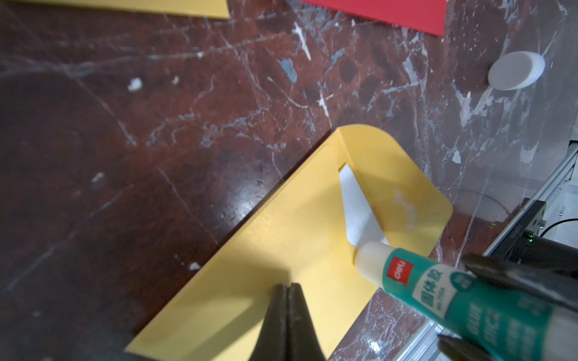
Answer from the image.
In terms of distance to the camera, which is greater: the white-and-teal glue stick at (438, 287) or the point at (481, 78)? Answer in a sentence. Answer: The point at (481, 78) is farther.
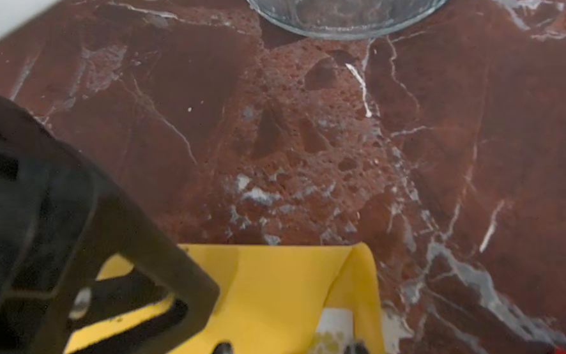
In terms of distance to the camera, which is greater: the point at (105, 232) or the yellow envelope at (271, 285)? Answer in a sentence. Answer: The yellow envelope at (271, 285) is farther.
